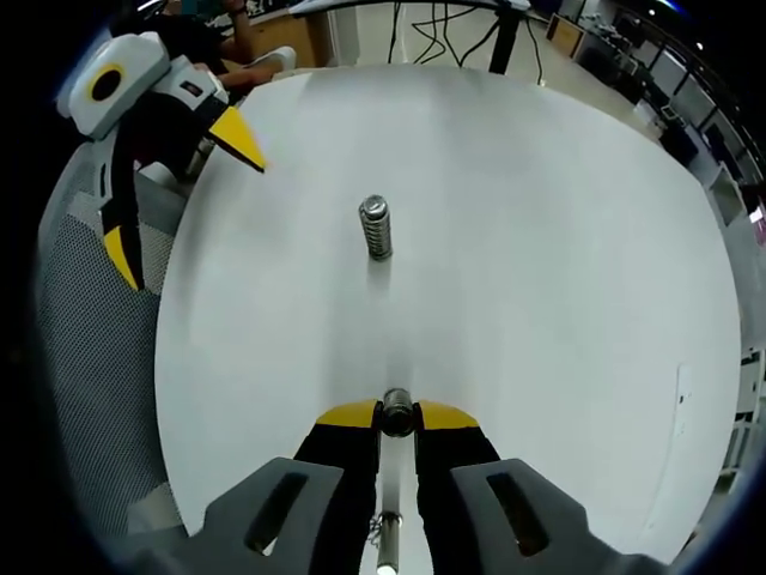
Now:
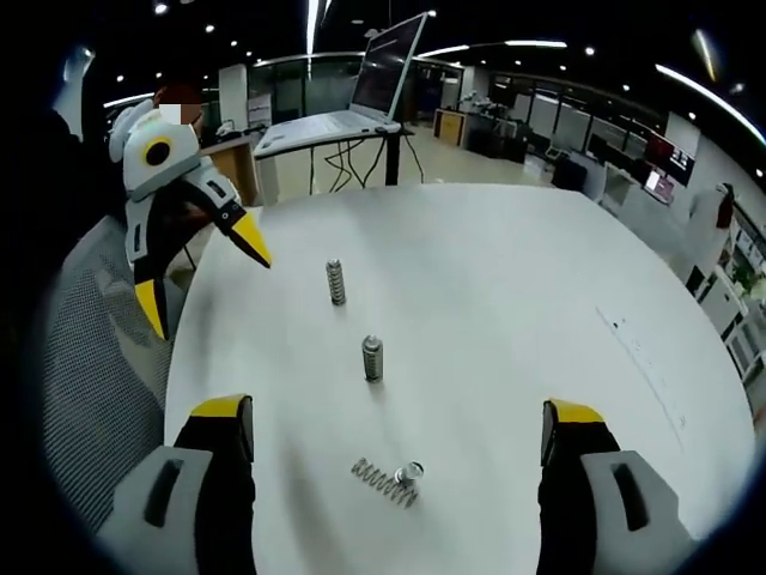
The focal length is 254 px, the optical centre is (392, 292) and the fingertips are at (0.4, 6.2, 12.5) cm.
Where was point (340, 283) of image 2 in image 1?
[384, 236]
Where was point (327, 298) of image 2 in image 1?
[361, 247]
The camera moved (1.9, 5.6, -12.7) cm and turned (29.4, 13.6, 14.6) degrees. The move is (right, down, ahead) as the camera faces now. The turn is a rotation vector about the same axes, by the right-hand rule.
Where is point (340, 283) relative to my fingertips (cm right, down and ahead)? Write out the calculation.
Match in image 1: (384, 236)
Lens distortion: small
Corrected for the turn = (384, 236) rotated by (-29.4, -13.6, -14.6) degrees = (323, 382)
Parallax in y = 382 - 283 = 99 px
Pixels from centre = 382 - 292 = 90 px
Depth = (focal length × move down - pixels from centre × move ahead) / parallax = (254 × 5.6 - 90 × (-12.7)) / 99 = (1422.4 - (-1143)) / 99 = 2565.4 / 99 = 25.9 cm
Right of the camera = (x - centre x) × depth / focal length = (340 - 392) × 25.9 / 254 = -5.3 cm
Down from the camera = (y - centre y) × depth / focal length = (283 - 292) × 25.9 / 254 = -0.9 cm
Offset = (right, down, depth) - fingertips = (-5.3, -0.9, 25.9) - (0.4, 6.2, 12.5) = (-5.7, -7.1, 13.4) cm
Between the fingers? no
